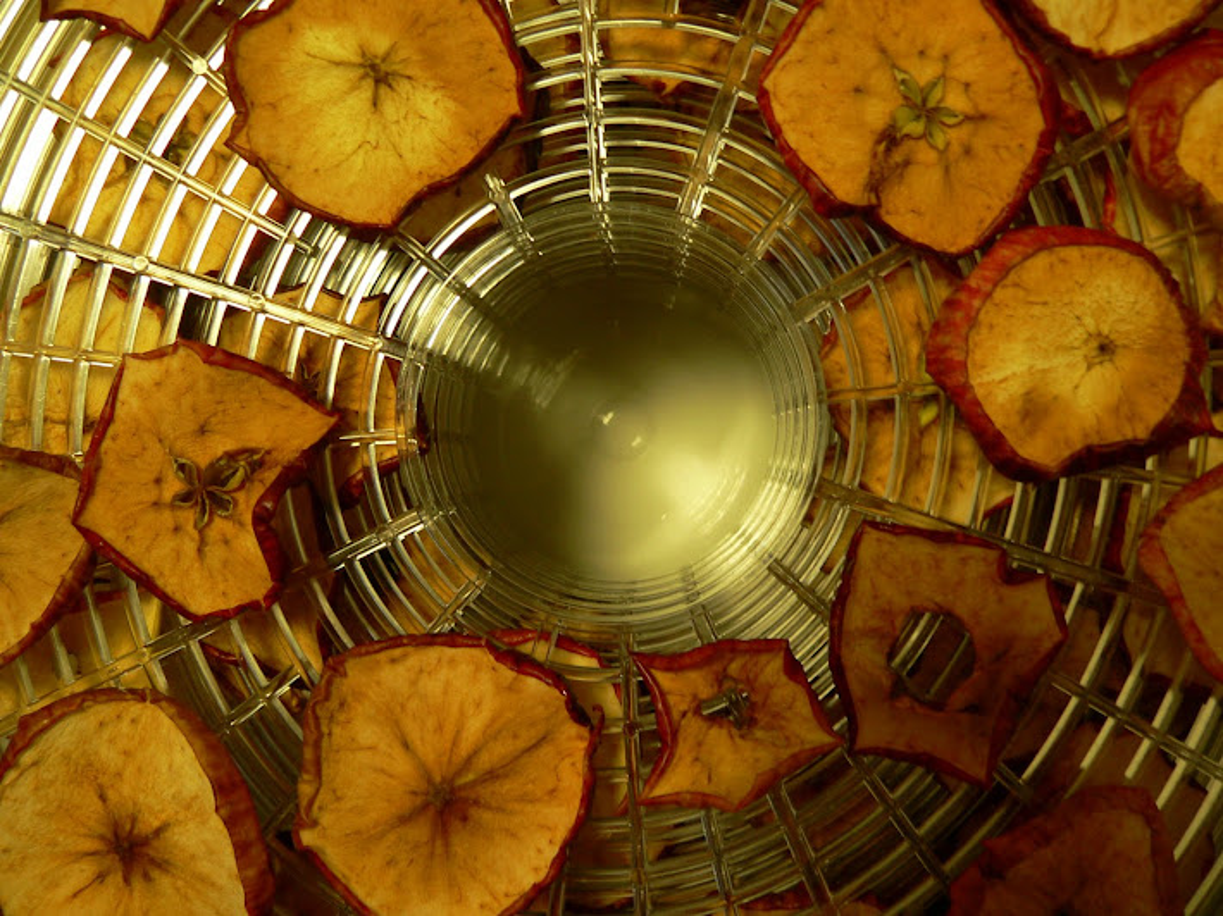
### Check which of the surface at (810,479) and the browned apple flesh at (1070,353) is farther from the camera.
surface at (810,479)

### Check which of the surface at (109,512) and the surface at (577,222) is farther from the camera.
surface at (577,222)

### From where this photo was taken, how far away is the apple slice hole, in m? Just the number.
0.266

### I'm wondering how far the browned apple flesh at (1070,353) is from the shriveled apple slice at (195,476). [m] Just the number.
0.192

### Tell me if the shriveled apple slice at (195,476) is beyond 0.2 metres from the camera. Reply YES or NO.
YES

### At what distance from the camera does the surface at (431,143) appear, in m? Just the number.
0.257

